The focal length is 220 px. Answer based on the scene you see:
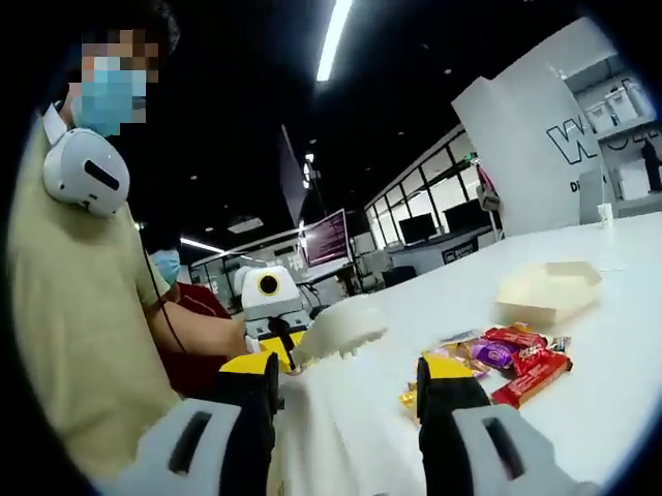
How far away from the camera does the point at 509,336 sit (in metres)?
0.197

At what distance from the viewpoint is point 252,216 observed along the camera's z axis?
15.154ft

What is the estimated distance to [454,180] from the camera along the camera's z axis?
352.9cm

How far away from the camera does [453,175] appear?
349.4 cm

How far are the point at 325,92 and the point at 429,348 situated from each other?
2.588m

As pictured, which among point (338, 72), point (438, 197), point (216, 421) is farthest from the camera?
point (438, 197)

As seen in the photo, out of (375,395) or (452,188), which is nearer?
(375,395)

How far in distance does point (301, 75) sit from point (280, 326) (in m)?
2.330

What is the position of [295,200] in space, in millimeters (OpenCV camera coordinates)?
(-246, -297, 1071)

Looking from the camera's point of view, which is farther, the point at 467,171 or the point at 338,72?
the point at 467,171

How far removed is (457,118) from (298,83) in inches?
106.31

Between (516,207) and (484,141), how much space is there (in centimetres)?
92.6

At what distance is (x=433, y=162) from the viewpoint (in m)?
3.844

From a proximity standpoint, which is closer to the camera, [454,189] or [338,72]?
[338,72]

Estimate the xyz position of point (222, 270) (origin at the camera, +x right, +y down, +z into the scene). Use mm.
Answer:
(-2945, 275, 4756)

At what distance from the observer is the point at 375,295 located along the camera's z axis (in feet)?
2.477

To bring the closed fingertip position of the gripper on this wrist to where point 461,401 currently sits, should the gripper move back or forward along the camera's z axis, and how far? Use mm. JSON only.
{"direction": "back", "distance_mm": 67}

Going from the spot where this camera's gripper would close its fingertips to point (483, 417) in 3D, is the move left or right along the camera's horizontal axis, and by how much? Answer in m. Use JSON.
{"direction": "right", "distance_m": 0.033}

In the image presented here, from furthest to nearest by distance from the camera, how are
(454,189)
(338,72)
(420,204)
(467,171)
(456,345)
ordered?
(420,204) > (454,189) > (467,171) > (338,72) > (456,345)

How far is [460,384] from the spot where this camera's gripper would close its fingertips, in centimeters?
6.9

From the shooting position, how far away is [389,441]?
137mm

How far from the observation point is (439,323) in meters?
0.352

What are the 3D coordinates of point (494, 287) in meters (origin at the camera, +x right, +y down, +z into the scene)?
(0.339, 0.065, 0.401)

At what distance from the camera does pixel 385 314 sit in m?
0.510

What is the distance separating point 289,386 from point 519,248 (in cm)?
85.5

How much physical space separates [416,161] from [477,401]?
4920 mm

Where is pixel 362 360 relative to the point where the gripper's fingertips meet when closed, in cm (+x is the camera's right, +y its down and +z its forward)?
(1.9, 10.4, 18.9)
